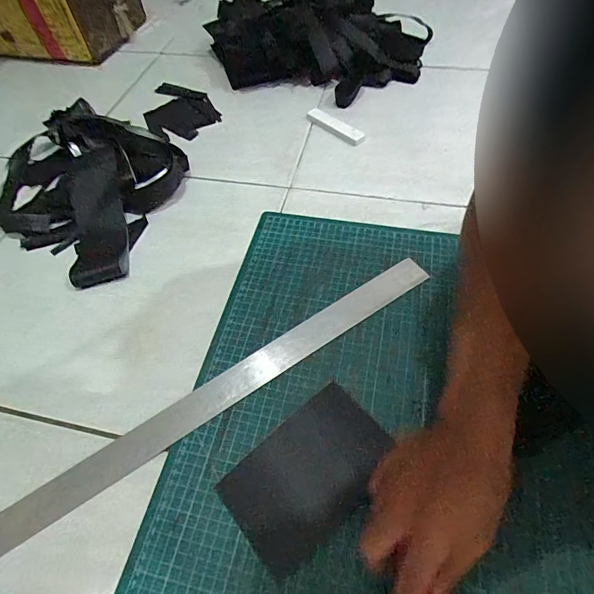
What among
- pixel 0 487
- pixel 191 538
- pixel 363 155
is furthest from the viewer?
pixel 363 155

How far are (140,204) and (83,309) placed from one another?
0.178 metres

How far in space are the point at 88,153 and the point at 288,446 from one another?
20.44 inches

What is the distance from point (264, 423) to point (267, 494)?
6.5 centimetres

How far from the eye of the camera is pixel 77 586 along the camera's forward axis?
33.2cm

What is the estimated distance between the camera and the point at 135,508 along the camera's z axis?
361mm

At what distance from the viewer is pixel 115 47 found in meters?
0.851

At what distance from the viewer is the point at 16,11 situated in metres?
0.723

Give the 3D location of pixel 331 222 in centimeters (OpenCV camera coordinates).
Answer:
(4.8, -10.5, 54.5)

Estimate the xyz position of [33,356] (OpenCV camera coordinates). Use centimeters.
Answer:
(-31.3, 7.1, 46.1)

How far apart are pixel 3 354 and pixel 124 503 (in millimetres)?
245

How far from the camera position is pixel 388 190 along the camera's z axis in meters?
0.586

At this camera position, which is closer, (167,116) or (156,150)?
(156,150)

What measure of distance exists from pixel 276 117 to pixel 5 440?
617mm

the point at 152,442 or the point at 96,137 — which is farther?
the point at 96,137

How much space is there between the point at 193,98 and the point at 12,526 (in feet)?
2.249

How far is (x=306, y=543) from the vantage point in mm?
343

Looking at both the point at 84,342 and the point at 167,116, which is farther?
the point at 167,116

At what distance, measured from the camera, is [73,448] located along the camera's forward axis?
396 mm

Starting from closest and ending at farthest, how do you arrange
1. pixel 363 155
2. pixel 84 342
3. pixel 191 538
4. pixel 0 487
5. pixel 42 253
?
pixel 191 538 → pixel 0 487 → pixel 84 342 → pixel 42 253 → pixel 363 155

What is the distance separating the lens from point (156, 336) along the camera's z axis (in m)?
0.468

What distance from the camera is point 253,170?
0.623 metres

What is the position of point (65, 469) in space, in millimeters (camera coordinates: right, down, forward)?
(-230, 171, 386)
